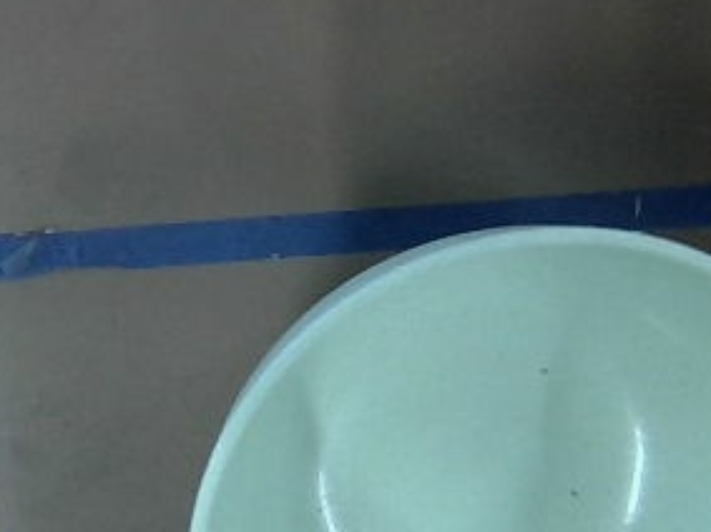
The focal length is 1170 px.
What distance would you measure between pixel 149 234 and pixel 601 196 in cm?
10.3

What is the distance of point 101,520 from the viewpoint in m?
0.277

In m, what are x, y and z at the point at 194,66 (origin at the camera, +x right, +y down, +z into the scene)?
(-0.035, -0.044, 0.254)

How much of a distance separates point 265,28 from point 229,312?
65 mm

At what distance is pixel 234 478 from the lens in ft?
0.789

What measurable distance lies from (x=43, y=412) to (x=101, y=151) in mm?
64

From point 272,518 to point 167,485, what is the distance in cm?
3.2

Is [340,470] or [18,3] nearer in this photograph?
[18,3]

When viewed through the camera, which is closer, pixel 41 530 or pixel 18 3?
pixel 18 3

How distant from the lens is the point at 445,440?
0.281 m

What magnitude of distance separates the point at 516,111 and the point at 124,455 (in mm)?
120

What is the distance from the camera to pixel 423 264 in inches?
8.48

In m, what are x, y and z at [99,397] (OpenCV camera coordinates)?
(-0.060, 0.031, 0.269)

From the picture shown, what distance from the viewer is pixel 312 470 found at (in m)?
0.273

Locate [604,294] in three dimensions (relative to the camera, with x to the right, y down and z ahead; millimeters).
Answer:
(52, 6, 258)

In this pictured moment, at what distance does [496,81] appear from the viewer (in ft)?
0.871

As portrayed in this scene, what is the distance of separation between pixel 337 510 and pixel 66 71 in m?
0.120

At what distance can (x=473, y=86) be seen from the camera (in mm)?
265

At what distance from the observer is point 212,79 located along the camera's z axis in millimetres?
255

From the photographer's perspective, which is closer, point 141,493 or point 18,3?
point 18,3

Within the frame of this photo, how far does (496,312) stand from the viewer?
0.886ft
